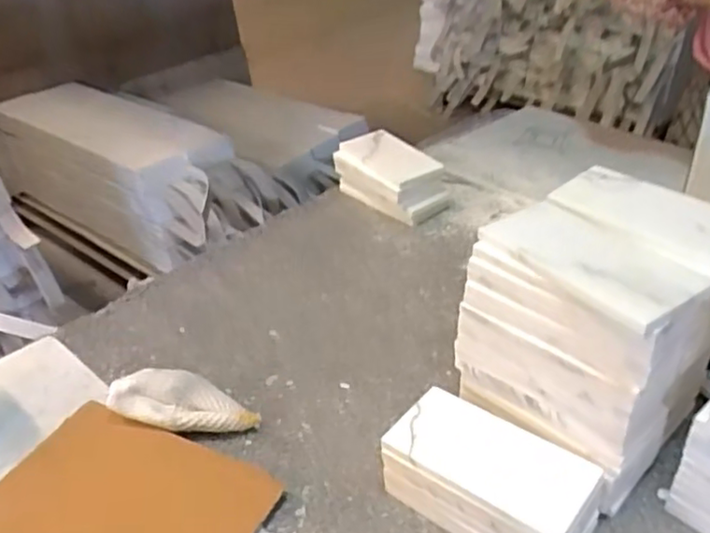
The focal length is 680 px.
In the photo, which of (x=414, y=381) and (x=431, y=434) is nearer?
(x=431, y=434)

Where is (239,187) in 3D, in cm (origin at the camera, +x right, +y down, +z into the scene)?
(-33.9, -23.2, 199.9)

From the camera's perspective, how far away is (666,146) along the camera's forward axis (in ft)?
3.699

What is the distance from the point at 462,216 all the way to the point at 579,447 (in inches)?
18.17

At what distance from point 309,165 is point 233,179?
1.190 ft

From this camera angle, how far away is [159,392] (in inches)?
23.49

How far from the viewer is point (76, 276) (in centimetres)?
243.6

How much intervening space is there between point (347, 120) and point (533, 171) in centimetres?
139.0

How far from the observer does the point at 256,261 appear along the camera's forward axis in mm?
862

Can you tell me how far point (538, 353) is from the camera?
510mm

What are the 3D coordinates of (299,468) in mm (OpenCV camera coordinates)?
(-47, 172, 580)

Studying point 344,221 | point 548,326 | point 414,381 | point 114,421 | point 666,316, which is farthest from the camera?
point 344,221

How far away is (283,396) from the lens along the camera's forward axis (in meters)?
0.661

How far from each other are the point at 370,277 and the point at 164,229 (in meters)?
1.161

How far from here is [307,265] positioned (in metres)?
0.852

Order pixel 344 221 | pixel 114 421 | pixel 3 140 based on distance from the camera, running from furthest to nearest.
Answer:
1. pixel 3 140
2. pixel 344 221
3. pixel 114 421

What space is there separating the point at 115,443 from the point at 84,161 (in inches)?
62.75

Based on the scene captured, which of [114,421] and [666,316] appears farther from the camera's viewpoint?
[114,421]

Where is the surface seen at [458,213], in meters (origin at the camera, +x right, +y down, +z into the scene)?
(0.143, -0.073, 0.945)

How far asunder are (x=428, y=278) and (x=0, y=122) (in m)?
1.937

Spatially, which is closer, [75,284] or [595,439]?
[595,439]

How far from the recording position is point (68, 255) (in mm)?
2382

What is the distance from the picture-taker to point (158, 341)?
2.400ft
